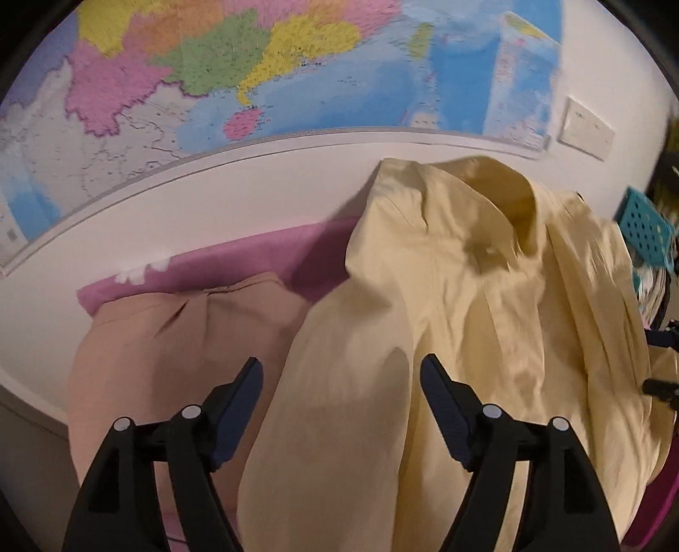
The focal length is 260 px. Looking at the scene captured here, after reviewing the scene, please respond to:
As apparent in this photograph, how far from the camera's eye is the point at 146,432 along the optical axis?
2.43 inches

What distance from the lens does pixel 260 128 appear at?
0.796 feet

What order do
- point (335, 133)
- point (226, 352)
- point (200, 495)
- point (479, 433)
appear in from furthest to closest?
point (335, 133) → point (226, 352) → point (479, 433) → point (200, 495)

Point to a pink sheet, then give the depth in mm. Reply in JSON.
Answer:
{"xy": [254, 254], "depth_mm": 346}

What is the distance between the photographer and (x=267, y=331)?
236mm

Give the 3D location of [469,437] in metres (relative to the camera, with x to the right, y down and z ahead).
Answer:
(0.041, 0.045, 0.064)

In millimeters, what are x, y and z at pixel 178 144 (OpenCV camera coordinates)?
(-184, -168, 224)

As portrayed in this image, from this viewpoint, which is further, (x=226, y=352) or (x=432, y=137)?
(x=432, y=137)

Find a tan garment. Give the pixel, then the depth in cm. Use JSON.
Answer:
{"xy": [169, 339], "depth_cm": 22.3}

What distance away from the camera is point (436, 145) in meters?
0.302

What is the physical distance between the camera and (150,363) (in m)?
0.212

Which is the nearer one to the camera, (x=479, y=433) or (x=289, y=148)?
(x=479, y=433)

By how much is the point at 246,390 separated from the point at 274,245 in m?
0.279

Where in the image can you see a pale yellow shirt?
(467, 306)

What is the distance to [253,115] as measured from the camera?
0.227 metres

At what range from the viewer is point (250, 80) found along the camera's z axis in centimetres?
19.4

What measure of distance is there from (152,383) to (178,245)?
21.0cm

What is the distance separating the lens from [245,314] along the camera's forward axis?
24.3cm

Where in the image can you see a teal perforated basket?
[645,229]

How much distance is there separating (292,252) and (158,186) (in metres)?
0.209

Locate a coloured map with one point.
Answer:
[254, 63]

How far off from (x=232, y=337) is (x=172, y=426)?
16.9 cm
